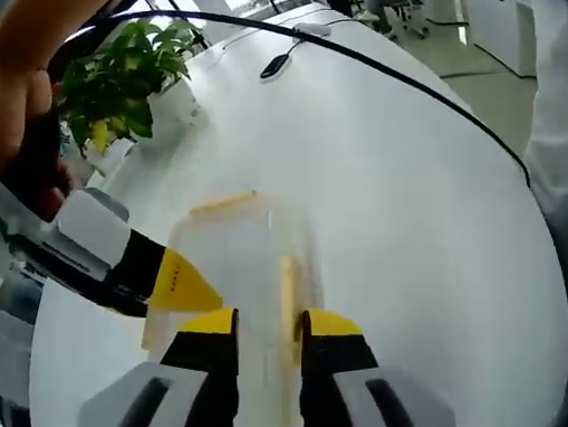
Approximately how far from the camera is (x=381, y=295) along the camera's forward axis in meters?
0.165

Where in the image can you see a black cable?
[386,70]

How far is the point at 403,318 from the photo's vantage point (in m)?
0.148

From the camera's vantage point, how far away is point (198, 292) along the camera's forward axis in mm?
100

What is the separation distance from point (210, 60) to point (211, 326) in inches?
46.54

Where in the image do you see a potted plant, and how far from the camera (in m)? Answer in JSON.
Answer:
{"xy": [124, 93], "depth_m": 0.327}

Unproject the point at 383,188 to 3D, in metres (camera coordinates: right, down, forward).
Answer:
(0.096, -0.023, 0.213)

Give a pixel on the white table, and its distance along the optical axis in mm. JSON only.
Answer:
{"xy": [397, 216], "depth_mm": 193}

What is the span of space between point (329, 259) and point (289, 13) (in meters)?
1.370

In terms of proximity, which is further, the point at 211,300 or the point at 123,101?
the point at 123,101

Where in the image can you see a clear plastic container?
(241,294)

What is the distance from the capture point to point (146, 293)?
3.26 inches

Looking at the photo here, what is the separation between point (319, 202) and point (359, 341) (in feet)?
0.545

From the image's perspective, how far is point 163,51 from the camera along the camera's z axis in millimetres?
361

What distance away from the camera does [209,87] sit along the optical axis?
618 millimetres

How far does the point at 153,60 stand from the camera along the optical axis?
1.124 feet

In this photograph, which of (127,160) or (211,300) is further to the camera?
(127,160)

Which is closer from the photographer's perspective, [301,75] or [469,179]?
[469,179]

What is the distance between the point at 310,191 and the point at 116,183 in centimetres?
57.7

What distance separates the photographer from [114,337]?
0.244m

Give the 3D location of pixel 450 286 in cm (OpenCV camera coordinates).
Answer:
(12.8, 5.7, 14.2)
